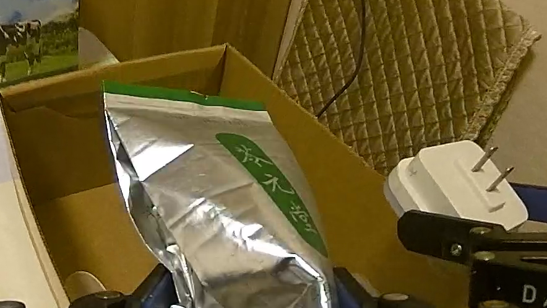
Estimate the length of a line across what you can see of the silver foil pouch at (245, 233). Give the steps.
Actual size ≈ 5.2 cm
Edge pixels: (156, 256), (316, 215)
Size in pixels = √((316 - 156)² + (256 - 215)²) = 165 px
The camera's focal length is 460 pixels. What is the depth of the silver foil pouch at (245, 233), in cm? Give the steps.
Distance from the camera = focal length · actual size / size in pixels = 460 · 5.2 / 165 = 14.5 cm
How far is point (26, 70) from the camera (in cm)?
50.0
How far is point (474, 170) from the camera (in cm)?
20.6
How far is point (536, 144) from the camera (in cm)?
65.9
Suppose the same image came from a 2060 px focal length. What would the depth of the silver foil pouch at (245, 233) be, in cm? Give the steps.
Distance from the camera = focal length · actual size / size in pixels = 2060 · 5.2 / 165 = 64.9 cm
